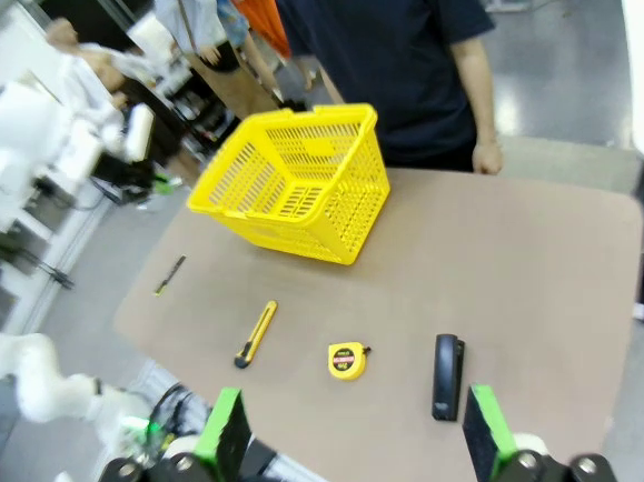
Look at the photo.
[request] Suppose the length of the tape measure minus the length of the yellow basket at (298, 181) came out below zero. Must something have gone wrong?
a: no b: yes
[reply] a
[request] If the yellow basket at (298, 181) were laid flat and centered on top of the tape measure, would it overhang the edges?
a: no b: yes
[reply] b
